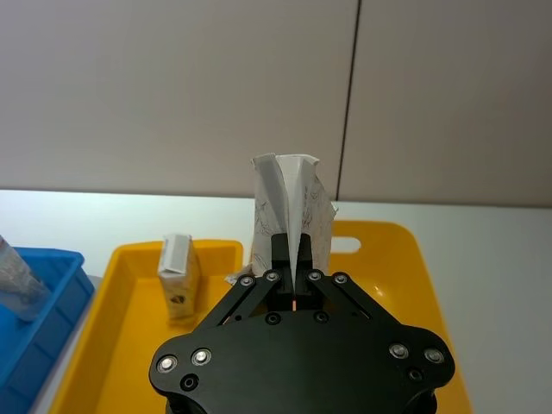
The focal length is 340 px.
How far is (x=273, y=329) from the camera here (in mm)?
118

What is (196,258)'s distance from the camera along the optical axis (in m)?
0.485

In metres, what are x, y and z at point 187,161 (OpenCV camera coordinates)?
(-0.162, -0.080, 0.611)

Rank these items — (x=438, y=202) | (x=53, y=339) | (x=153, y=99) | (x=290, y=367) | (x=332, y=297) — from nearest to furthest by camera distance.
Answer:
(x=290, y=367) < (x=332, y=297) < (x=53, y=339) < (x=153, y=99) < (x=438, y=202)

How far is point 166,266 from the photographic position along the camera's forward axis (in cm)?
41.6

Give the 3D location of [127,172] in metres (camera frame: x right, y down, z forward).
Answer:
(-0.287, -0.063, 0.646)

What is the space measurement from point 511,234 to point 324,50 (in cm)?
46.7

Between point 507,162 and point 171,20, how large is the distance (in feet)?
1.825

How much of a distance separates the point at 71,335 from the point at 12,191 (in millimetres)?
391

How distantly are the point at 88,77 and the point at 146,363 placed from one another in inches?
16.78

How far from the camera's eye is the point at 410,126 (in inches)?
20.08

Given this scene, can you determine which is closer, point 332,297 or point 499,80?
point 332,297

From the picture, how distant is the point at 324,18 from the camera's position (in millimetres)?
420

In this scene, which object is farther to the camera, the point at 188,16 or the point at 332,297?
the point at 188,16

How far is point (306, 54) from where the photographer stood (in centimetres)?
45.5

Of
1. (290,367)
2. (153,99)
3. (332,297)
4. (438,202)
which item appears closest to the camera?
(290,367)

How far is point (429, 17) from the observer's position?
403 mm

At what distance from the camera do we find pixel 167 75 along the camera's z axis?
499 millimetres

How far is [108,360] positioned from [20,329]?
14.2cm

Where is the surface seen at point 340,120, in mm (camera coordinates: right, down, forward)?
(96, -131, 519)

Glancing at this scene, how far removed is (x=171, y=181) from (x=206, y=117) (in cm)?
16.9

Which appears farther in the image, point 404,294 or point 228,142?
point 228,142

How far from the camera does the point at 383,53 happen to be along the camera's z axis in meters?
0.440
